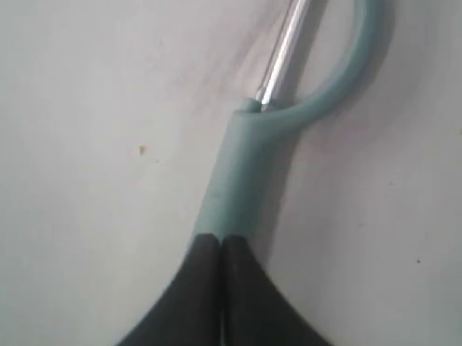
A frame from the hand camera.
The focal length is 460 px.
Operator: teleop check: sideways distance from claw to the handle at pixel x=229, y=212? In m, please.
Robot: 0.006 metres right.
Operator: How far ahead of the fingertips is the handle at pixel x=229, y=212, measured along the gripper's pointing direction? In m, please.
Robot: Around 0.034 metres.
